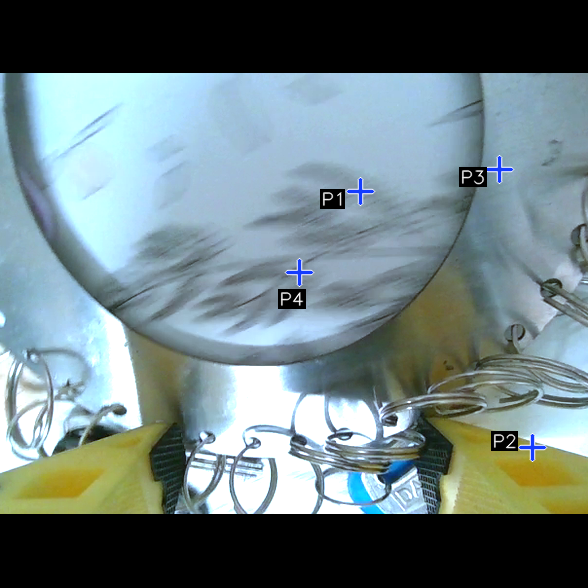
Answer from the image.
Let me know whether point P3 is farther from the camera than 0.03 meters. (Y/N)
Y.
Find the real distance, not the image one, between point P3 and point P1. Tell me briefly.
0.027 meters
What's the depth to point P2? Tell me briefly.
Somewhere near 0.072 meters.
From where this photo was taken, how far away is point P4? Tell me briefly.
Depth: 0.082 meters.
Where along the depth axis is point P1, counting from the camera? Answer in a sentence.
I'd estimate 0.075 meters.
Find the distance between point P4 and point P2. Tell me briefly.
About 0.057 meters apart.
